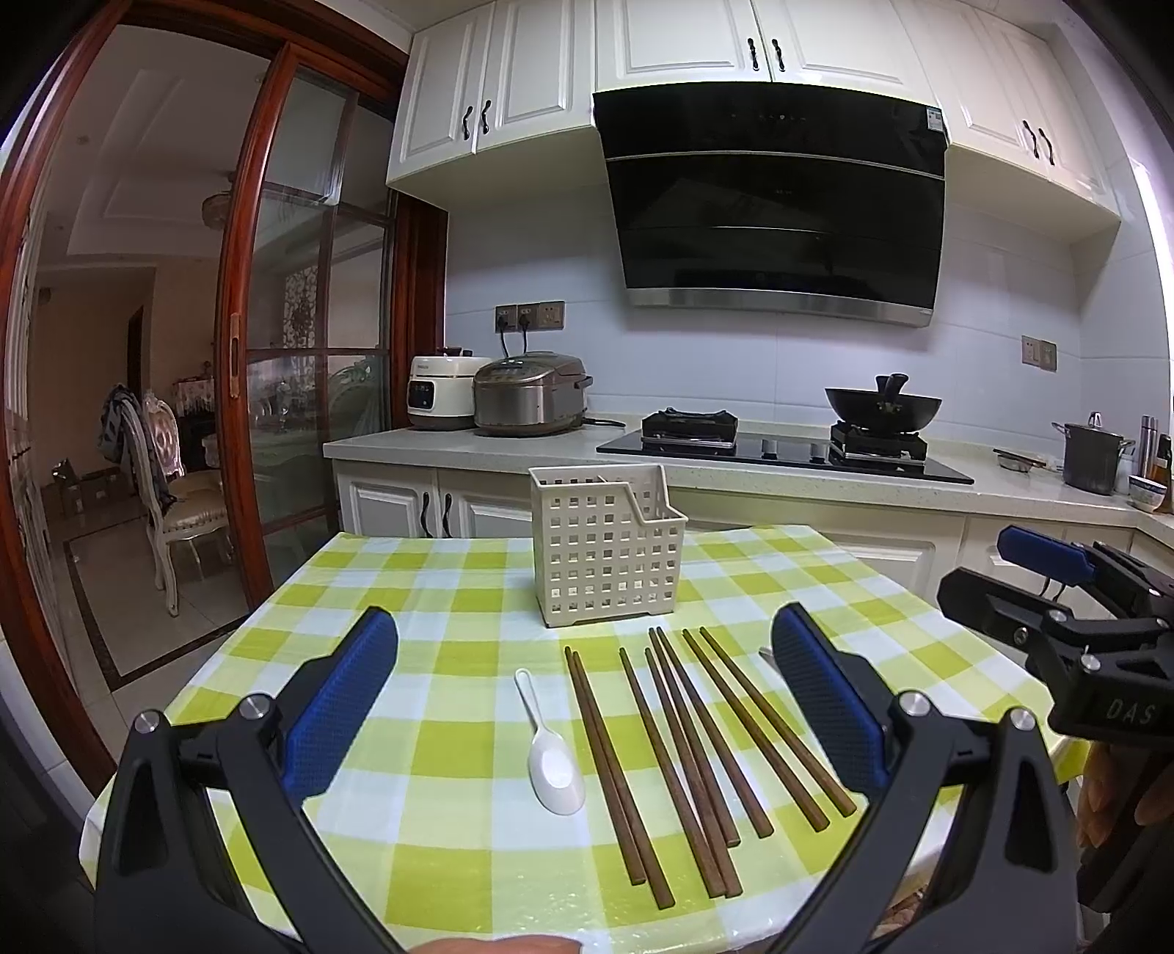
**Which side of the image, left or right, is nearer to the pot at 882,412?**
right

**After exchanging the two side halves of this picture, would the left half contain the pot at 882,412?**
yes

